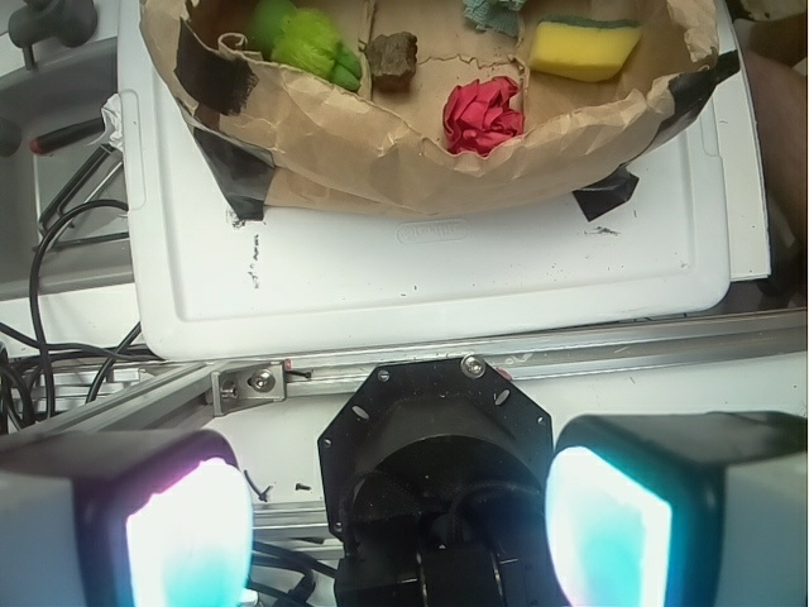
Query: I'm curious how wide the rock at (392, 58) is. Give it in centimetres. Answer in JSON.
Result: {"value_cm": 3.0}
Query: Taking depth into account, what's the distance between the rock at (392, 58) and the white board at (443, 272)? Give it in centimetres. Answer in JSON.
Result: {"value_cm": 14.0}
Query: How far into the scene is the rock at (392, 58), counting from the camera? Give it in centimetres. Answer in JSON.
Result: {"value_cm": 25.2}
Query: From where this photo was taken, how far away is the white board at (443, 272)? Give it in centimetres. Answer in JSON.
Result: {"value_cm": 29.1}
